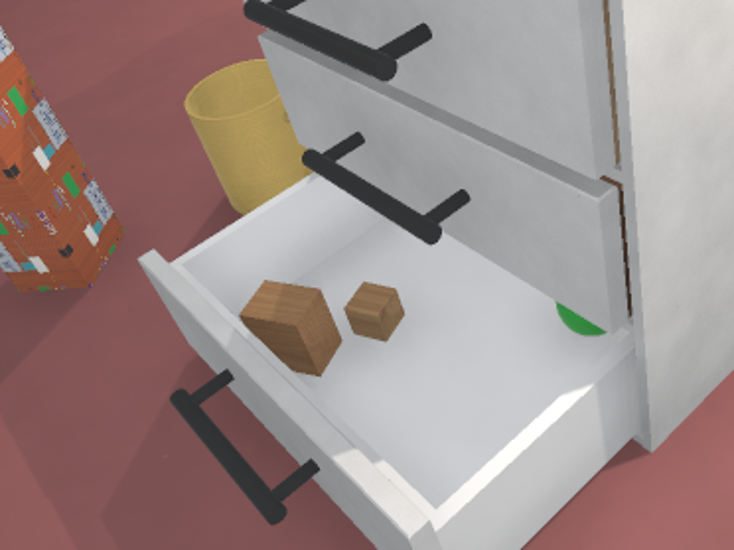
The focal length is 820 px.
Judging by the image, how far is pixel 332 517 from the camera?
0.468 m

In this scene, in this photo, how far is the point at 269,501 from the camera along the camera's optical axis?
0.420 m

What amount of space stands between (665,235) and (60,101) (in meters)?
0.789

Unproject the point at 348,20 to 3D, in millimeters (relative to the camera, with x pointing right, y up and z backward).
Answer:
(-9, 127, -405)

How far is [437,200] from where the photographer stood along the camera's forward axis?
0.443m

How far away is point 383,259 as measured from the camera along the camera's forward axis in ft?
1.967

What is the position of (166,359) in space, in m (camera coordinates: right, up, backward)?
(-0.138, -0.059, -0.598)

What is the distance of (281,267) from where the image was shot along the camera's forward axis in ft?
1.954

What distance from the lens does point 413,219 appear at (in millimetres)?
401

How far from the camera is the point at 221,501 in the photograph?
0.497 m

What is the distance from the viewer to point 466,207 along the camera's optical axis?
0.420 metres
